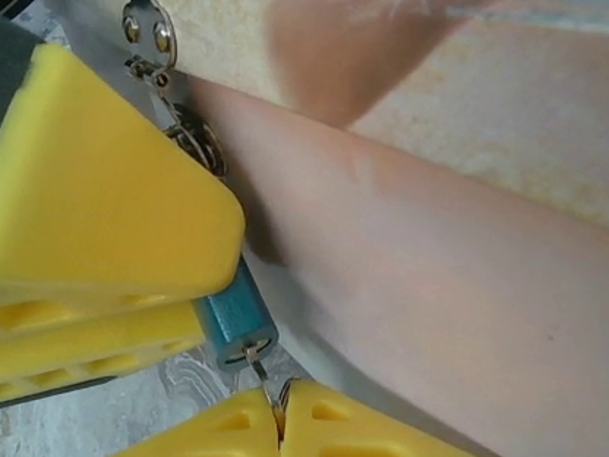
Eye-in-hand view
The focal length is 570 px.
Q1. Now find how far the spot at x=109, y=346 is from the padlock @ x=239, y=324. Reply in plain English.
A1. That's roughly 3.0 centimeters.

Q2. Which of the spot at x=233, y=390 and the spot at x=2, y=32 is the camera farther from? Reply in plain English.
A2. The farther one is the spot at x=233, y=390.

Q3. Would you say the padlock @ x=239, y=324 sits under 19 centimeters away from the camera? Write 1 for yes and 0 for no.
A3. 1

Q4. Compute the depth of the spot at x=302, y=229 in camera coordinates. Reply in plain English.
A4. About 9.6 centimeters.

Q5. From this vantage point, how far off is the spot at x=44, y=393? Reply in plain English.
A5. The spot at x=44, y=393 sits about 11.8 centimeters away.

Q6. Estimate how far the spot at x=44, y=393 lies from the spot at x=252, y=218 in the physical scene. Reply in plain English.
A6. Looks like 5.9 centimeters.

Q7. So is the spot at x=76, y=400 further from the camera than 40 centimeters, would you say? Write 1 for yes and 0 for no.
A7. 0

